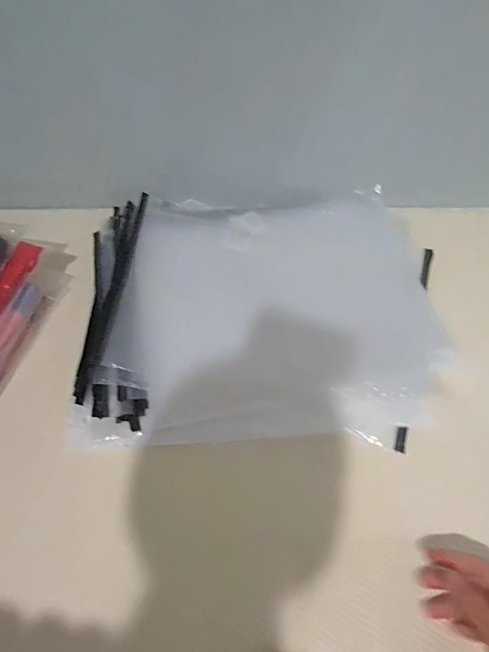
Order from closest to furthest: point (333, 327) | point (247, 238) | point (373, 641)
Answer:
point (373, 641)
point (333, 327)
point (247, 238)

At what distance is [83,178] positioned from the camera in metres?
0.720

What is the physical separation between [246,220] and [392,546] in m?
0.455

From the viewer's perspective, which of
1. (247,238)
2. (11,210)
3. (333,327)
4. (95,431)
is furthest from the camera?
(11,210)

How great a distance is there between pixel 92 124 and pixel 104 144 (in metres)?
0.043

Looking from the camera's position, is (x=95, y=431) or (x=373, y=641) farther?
(x=95, y=431)

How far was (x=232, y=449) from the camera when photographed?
46.2 centimetres

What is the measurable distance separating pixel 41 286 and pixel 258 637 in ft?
1.544

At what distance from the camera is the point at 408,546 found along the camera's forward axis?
0.402m

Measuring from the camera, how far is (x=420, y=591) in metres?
0.383

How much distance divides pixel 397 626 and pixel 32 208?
761mm

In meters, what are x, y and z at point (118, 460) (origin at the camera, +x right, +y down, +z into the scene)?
(-0.138, 0.148, 0.449)

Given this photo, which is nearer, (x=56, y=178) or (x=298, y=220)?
(x=298, y=220)

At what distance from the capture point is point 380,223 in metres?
0.600

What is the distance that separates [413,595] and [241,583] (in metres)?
0.162

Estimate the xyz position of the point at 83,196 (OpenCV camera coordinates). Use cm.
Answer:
(-29.5, -23.7, 74.7)

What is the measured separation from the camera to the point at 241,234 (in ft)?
1.956

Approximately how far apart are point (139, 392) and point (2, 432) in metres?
0.171

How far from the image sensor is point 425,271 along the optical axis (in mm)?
568

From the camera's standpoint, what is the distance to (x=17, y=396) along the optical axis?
0.508 metres

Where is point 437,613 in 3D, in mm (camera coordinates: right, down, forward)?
(176, 263, 372)

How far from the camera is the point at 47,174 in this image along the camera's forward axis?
657 millimetres

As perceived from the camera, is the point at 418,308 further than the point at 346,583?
Yes
